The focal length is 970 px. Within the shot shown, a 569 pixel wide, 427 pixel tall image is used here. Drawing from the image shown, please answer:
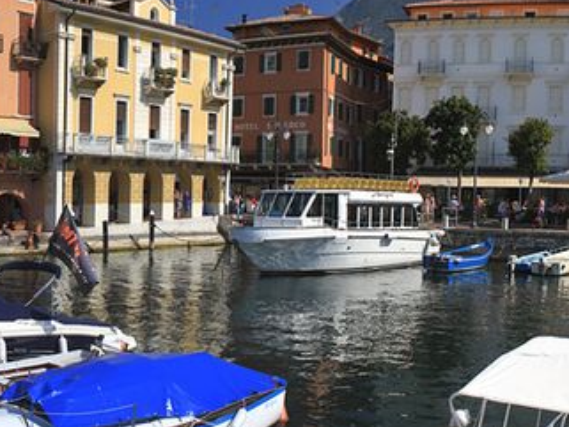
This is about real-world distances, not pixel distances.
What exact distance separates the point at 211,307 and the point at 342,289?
6.26 m

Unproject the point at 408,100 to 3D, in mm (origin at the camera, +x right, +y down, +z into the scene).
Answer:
(7940, -7217, 60916)

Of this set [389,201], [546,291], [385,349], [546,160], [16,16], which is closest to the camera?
[385,349]

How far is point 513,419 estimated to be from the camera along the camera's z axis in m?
14.7

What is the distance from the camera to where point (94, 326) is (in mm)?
17132

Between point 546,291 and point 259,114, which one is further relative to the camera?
point 259,114

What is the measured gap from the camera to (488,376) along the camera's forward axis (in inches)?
339

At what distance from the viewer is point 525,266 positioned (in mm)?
37788

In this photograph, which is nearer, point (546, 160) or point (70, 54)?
point (70, 54)

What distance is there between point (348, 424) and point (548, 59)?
158 ft

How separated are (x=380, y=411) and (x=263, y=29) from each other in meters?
51.5

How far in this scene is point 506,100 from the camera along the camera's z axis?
5907 centimetres

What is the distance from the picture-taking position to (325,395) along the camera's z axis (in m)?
16.3

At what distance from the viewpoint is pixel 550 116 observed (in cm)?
5847

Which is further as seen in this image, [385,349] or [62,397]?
[385,349]

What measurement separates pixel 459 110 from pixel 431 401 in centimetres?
4123

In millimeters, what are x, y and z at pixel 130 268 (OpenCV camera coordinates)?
(-5796, 2069, 37961)

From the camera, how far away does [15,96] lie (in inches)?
1828

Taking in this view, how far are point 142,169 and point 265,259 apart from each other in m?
16.8

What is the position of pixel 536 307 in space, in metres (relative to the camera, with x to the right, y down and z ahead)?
(7.39, 2.75, 27.93)

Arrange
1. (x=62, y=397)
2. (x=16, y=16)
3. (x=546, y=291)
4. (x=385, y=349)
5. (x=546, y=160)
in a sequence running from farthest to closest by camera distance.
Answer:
(x=546, y=160)
(x=16, y=16)
(x=546, y=291)
(x=385, y=349)
(x=62, y=397)

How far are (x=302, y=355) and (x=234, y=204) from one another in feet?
125

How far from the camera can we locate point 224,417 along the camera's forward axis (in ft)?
40.9
